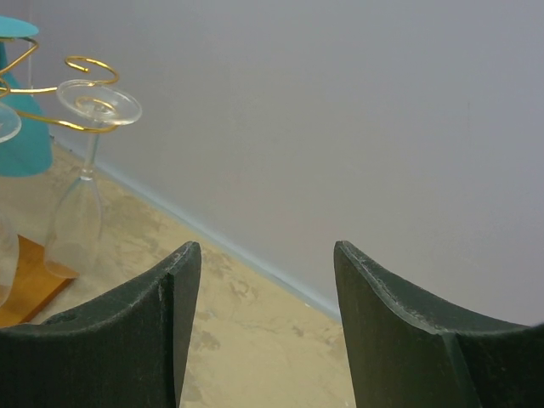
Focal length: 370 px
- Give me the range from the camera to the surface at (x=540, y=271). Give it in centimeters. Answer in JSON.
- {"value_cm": 55.4}
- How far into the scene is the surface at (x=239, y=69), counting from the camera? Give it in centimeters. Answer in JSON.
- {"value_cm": 59.4}
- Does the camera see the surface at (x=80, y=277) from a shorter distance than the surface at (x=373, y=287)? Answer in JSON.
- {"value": false}
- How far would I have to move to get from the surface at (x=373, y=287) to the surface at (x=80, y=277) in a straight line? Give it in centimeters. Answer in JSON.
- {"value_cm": 58.4}
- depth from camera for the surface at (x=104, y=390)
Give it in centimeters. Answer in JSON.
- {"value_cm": 6.4}
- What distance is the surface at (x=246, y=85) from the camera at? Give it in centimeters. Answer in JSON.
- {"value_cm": 60.1}
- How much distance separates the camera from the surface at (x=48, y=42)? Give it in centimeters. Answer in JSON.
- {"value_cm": 71.8}
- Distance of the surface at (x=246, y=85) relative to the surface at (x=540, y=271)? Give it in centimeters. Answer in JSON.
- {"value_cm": 54.0}
